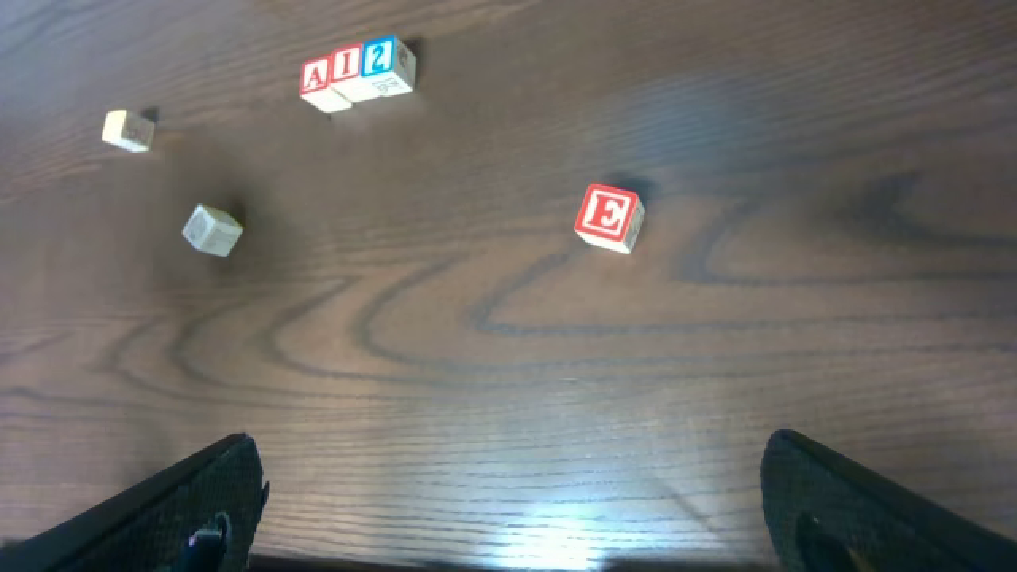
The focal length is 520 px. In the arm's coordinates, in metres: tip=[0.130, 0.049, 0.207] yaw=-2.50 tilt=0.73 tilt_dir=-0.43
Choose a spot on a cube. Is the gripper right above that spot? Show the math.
Cube: pixel (609, 221)
Where the gripper would land: (658, 414)
Offset right in the image ≈ -0.017 m
Offset up in the image ≈ 0.108 m
Image right, in the arm's axes = (cos(yaw), sin(yaw)) = (cos(-2.50), sin(-2.50)) = (-0.801, -0.598)
Image up, in the arm's axes = (-sin(yaw), cos(yaw)) = (0.598, -0.801)
Move = offset right × image right + offset up × image up = -0.017 × (-0.801, -0.598) + 0.108 × (0.598, -0.801) = (0.078, -0.076) m
Goal = tip + move = (0.130, 0.049) + (0.078, -0.076) = (0.208, -0.027) m
Length of the move = √(0.078² + (-0.076)²) = 0.109 m
Lined up (within 0.02 m)? 0.109 ≥ 0.02, so no
